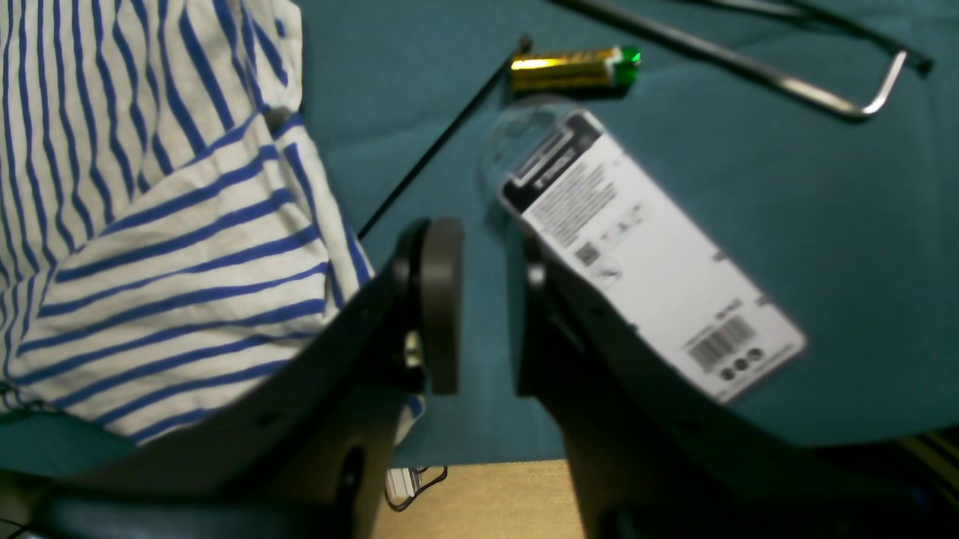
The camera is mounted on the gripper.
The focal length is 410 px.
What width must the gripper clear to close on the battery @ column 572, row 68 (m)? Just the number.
0.014
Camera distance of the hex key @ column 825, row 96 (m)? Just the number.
0.156
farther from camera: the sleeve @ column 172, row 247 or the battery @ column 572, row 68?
sleeve
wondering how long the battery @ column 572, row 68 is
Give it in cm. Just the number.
4.9
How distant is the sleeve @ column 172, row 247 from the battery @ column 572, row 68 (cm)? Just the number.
20.6
